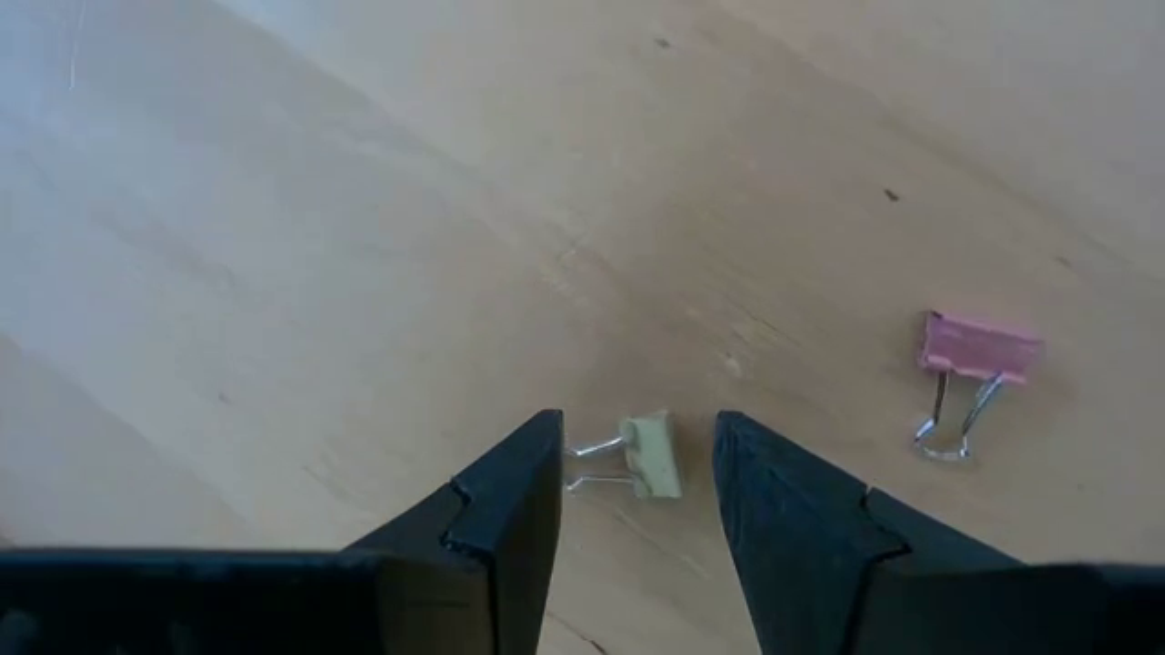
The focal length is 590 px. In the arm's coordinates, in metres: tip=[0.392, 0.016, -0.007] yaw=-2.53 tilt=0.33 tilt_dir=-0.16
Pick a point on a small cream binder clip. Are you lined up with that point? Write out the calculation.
Small cream binder clip: at (648, 453)
Going straight down, the gripper lands at: (642, 437)
Offset right in the picture ≈ 0.001 m
Offset up in the picture ≈ -0.003 m
Picture right, in the arm's axes = (cos(yaw), sin(yaw)) = (cos(-2.53), sin(-2.53)) = (-0.819, -0.574)
Picture up, in the arm's axes = (-sin(yaw), cos(yaw)) = (0.574, -0.819)
Move = offset right · picture right + offset up · picture up = 0.001 · (-0.819, -0.574) + (-0.003) · (0.574, -0.819) = (-0.003, 0.002) m
Target = tip + move = (0.392, 0.016) + (-0.003, 0.002) = (0.389, 0.018) m
Length of the move = √((-0.003)² + 0.002²) = 0.004 m
Lined up (within 0.02 m)? 0.004 < 0.02, so yes
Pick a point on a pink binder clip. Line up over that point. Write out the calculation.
Pink binder clip: at (976, 350)
Going straight down, the gripper lands at: (642, 437)
Offset right in the picture ≈ 0.055 m
Offset up in the picture ≈ 0.018 m
Picture right, in the arm's axes = (cos(yaw), sin(yaw)) = (cos(-2.53), sin(-2.53)) = (-0.819, -0.574)
Picture up, in the arm's axes = (-sin(yaw), cos(yaw)) = (0.574, -0.819)
Move = offset right · picture right + offset up · picture up = 0.055 · (-0.819, -0.574) + 0.018 · (0.574, -0.819) = (-0.035, -0.046) m
Target = tip + move = (0.392, 0.016) + (-0.035, -0.046) = (0.357, -0.030) m
Length of the move = √((-0.035)² + (-0.046)²) = 0.058 m
Lined up before moving (within 0.02 m)? 0.058 ≥ 0.02, so no
